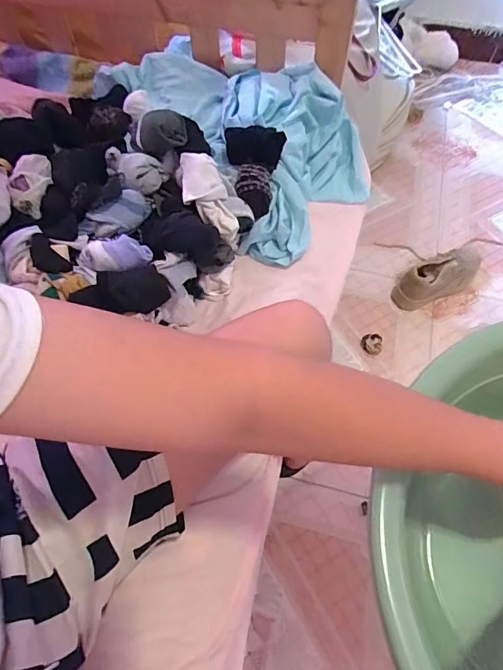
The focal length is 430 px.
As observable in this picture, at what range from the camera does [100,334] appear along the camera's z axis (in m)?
0.234

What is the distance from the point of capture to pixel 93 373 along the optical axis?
22.4 centimetres

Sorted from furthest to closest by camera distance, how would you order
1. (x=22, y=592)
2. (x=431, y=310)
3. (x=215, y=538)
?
(x=431, y=310)
(x=215, y=538)
(x=22, y=592)

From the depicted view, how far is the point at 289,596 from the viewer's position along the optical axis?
0.830m

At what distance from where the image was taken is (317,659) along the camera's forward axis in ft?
2.558

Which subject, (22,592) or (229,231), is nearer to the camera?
(22,592)

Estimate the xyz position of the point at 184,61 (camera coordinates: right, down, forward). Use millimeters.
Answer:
(-138, -566, 878)

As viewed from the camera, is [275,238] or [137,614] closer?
[137,614]

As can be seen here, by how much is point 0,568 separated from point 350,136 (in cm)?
85.1

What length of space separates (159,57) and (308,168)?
0.403 metres

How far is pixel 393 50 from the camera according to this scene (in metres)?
1.471

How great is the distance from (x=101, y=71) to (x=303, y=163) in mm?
475

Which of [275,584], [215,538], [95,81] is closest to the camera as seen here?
[215,538]

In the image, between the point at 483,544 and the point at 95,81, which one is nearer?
the point at 483,544

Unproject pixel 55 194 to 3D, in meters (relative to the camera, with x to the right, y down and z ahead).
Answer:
(-0.319, -0.229, 0.691)

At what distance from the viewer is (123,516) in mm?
446

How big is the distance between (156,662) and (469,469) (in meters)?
0.419

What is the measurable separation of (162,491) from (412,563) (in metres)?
0.290

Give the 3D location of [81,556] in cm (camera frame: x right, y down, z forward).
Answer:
(-17.5, 22.9, 43.7)

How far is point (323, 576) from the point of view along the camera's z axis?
84.2cm

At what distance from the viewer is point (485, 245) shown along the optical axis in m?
1.277

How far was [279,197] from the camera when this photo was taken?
2.449 ft

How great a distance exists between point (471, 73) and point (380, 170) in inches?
26.35
